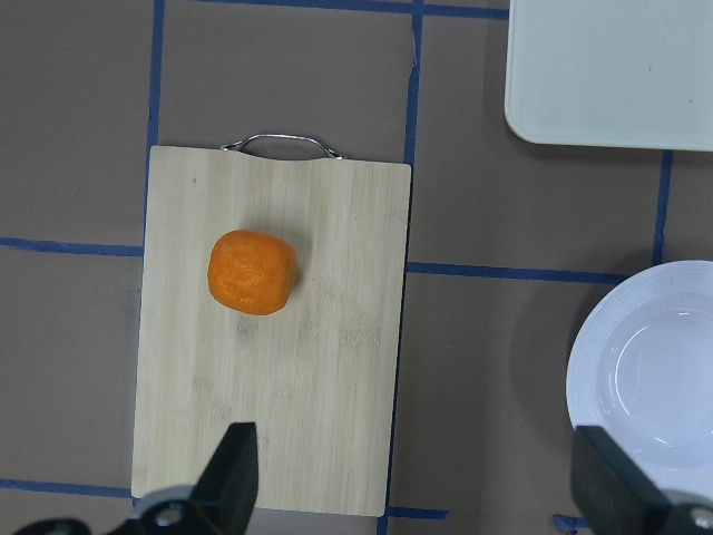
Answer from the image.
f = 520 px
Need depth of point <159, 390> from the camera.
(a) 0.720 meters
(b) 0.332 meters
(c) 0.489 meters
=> c
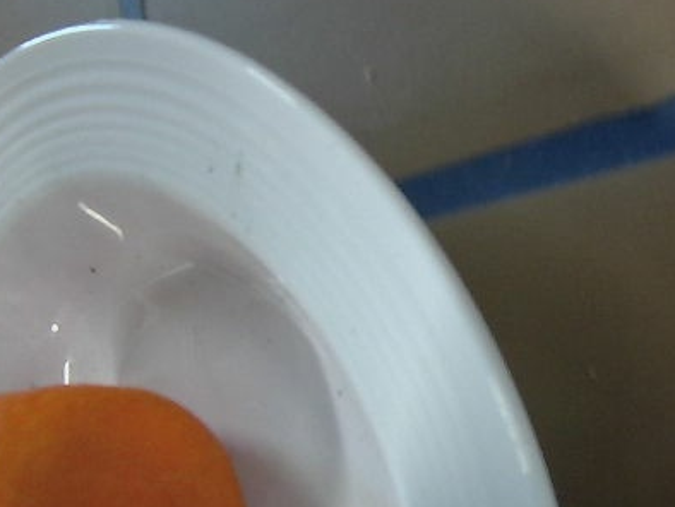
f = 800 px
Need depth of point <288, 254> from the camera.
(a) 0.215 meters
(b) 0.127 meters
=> b
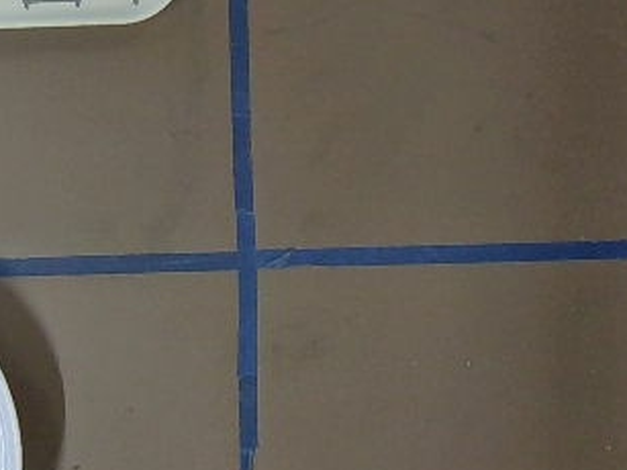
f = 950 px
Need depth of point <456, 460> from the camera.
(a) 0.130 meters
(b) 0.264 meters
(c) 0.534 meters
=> c
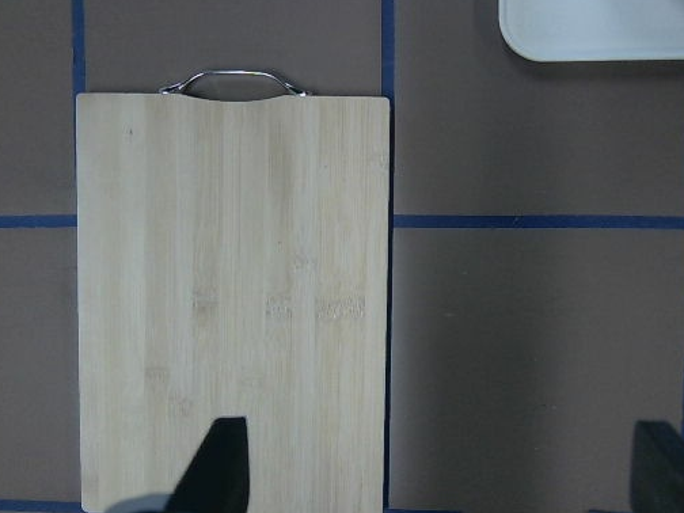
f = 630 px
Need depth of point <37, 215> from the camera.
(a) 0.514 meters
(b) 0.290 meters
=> a
